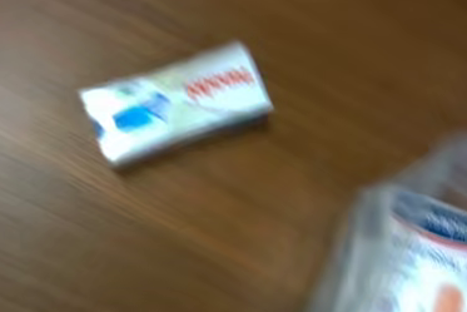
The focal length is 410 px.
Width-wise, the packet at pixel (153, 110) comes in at 5.3 centimeters.
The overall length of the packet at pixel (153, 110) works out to 12.1 centimeters.
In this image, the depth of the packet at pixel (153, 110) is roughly 27.3 centimeters.
